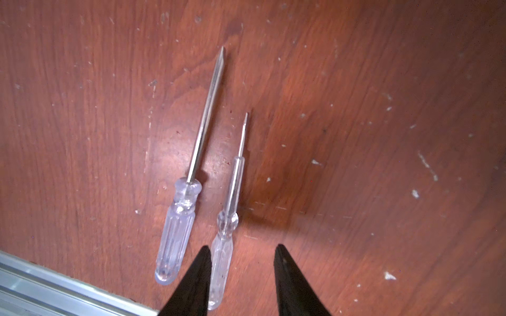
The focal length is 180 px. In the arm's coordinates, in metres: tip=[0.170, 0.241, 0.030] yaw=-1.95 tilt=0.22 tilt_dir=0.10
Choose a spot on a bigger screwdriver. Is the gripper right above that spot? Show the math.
Bigger screwdriver: pixel (178, 230)
Spot straight below the gripper: (250, 230)
Offset right in the image ≈ -0.046 m
Offset up in the image ≈ 0.000 m
Image right, in the arm's axes = (cos(yaw), sin(yaw)) = (cos(-1.95), sin(-1.95)) = (-0.370, -0.929)
Image up, in the arm's axes = (-sin(yaw), cos(yaw)) = (0.929, -0.370)
Move = offset right * image right + offset up * image up = -0.046 * (-0.370, -0.929) + 0.000 * (0.929, -0.370) = (0.017, 0.043) m
Goal = tip + move = (0.170, 0.241) + (0.017, 0.043) = (0.187, 0.284) m
Distance to move = sqrt(0.017^2 + 0.043^2) = 0.046 m
Lined up (within 0.02 m)? 0.046 >= 0.02, so no
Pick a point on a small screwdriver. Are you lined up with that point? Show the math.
Small screwdriver: pixel (223, 254)
Spot straight below the gripper: (250, 230)
Offset right in the image ≈ -0.017 m
Offset up in the image ≈ -0.017 m
Image right, in the arm's axes = (cos(yaw), sin(yaw)) = (cos(-1.95), sin(-1.95)) = (-0.370, -0.929)
Image up, in the arm's axes = (-sin(yaw), cos(yaw)) = (0.929, -0.370)
Move = offset right * image right + offset up * image up = -0.017 * (-0.370, -0.929) + (-0.017) * (0.929, -0.370) = (-0.010, 0.022) m
Goal = tip + move = (0.170, 0.241) + (-0.010, 0.022) = (0.160, 0.263) m
Distance to move = sqrt((-0.010)^2 + 0.022^2) = 0.024 m
Lined up (within 0.02 m)? 0.024 >= 0.02, so no
